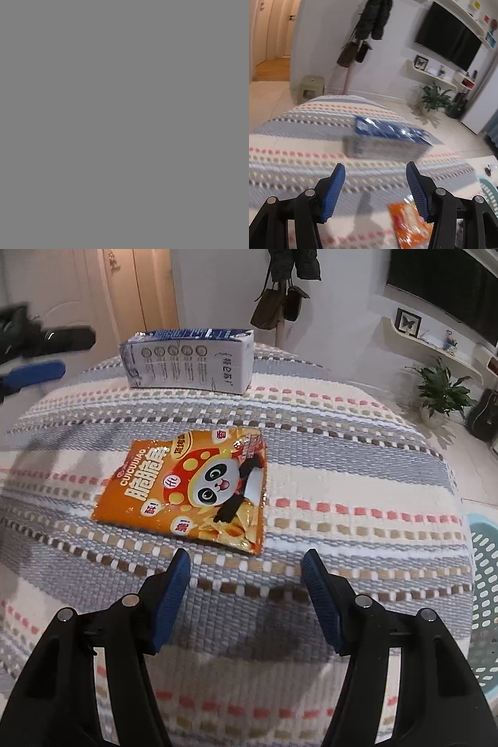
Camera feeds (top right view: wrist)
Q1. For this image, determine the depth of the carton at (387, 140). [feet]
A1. 0.7 feet.

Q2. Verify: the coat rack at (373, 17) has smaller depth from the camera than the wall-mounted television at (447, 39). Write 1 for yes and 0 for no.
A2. 1

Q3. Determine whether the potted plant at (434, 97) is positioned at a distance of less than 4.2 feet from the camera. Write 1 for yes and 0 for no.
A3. 0

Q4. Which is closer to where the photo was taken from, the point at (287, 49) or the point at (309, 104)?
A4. The point at (309, 104).

